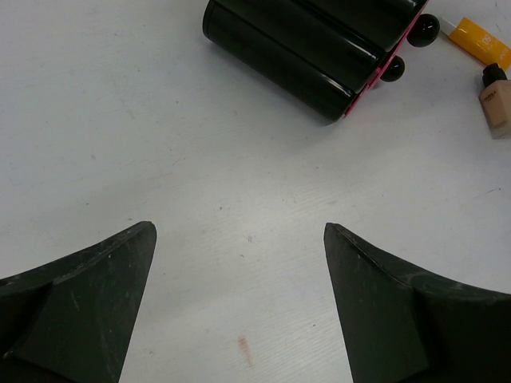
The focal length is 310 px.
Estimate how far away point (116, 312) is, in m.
0.110
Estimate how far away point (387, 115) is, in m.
0.394
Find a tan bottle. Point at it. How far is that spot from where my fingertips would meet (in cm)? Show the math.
Where the fingertips would meet: pixel (238, 229), depth ≈ 14.9 cm
Tan bottle: pixel (496, 97), depth ≈ 39.1 cm
Ahead = object depth - fingertip depth = 39.1 - 14.9 = 24.2 cm
Right of the fingertips ≈ 31.6 cm
Down from the fingertips ≈ -13.9 cm
Distance = √(ahead² + right² + down²) = √(24.2² + 31.6² + (-13.9)²) = 42.2 cm
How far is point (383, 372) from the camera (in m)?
0.084
